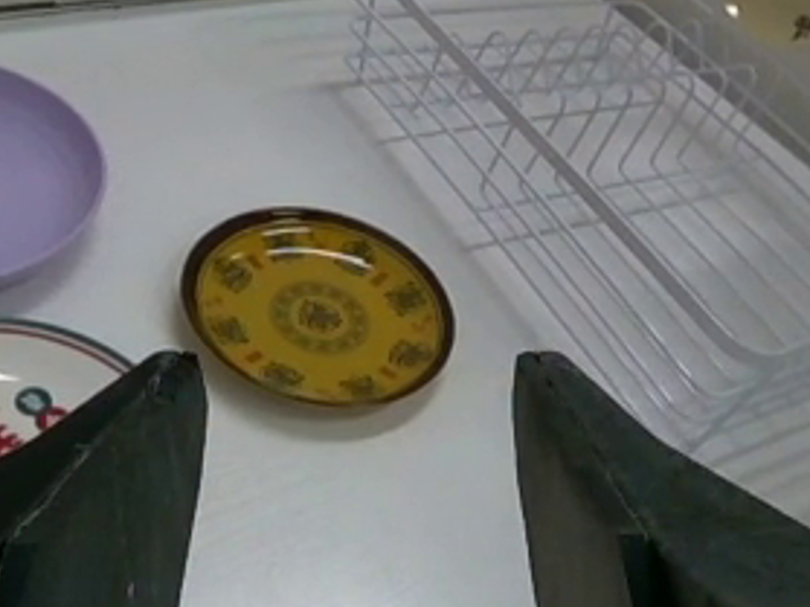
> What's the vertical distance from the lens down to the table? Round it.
43 centimetres
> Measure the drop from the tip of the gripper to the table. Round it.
33 centimetres
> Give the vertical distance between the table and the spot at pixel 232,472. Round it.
0 centimetres
